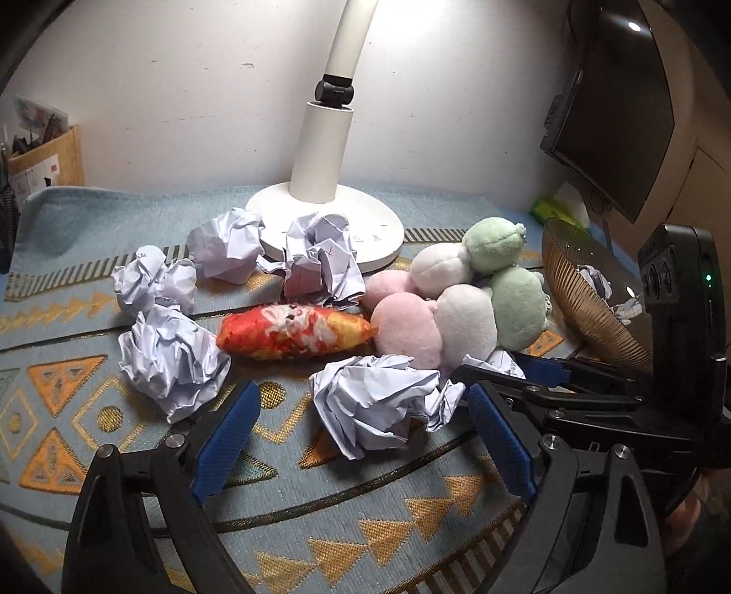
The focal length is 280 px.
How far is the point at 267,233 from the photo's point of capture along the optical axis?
21.3 cm

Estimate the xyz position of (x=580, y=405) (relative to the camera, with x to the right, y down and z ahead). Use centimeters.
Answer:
(9.3, 4.3, 8.7)

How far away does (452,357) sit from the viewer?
15.2 centimetres

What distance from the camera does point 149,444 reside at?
99 mm

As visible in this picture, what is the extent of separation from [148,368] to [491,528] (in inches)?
7.59

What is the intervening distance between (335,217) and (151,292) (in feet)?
0.386

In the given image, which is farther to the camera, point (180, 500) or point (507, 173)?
point (507, 173)

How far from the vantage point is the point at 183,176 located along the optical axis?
0.793ft

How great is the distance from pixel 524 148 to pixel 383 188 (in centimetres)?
31.1

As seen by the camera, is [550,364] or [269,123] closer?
[550,364]

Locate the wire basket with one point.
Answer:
[590,297]

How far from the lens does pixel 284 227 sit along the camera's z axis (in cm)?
22.4

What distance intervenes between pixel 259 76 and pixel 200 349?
10.70 inches

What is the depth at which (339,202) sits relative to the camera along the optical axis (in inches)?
10.95

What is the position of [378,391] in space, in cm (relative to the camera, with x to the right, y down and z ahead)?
(0.6, 3.3, 10.5)

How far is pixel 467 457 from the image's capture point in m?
0.140

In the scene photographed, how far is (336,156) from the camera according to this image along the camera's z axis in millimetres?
241

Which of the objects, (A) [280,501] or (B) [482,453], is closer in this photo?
(A) [280,501]
